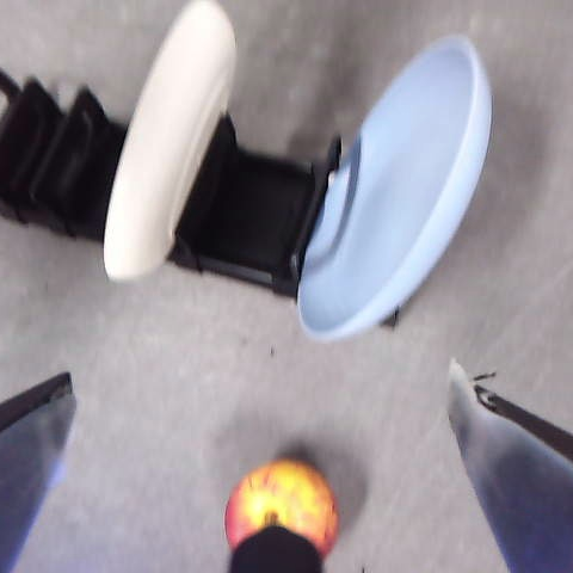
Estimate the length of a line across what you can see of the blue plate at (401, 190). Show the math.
True size ≈ 17.7 cm
Edge pixels: (315, 337), (478, 58)
Size in the image = √((478 - 315)² + (337 - 58)²) = 323 px
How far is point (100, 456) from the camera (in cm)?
42.2
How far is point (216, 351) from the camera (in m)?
0.433
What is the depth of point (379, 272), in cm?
33.3
